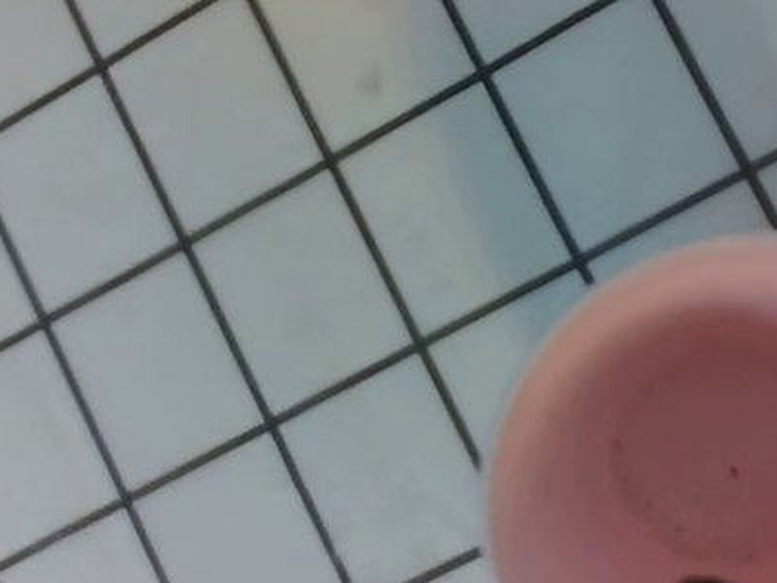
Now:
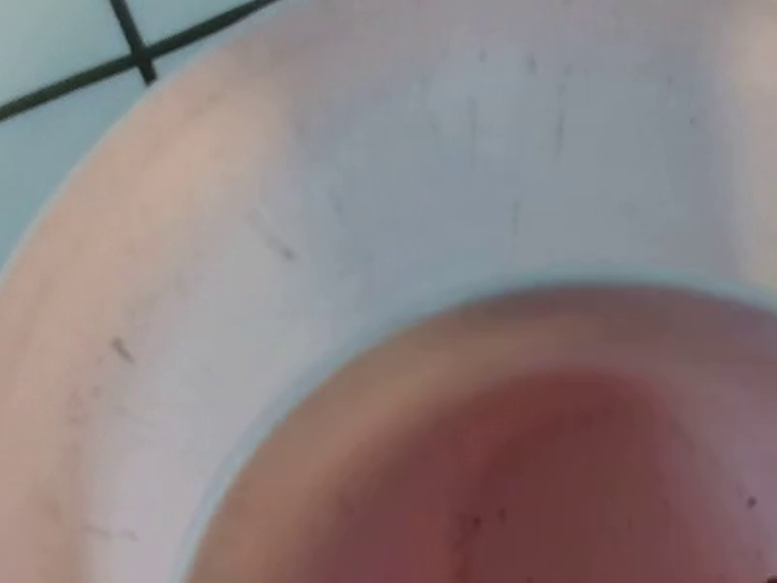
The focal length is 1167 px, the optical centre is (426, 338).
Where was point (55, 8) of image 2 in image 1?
out of view
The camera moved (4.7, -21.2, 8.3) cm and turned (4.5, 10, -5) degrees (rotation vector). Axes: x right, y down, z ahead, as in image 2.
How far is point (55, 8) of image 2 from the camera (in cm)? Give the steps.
Match in image 1: out of view, so can't triangulate
Depth ≈ 20.1 cm
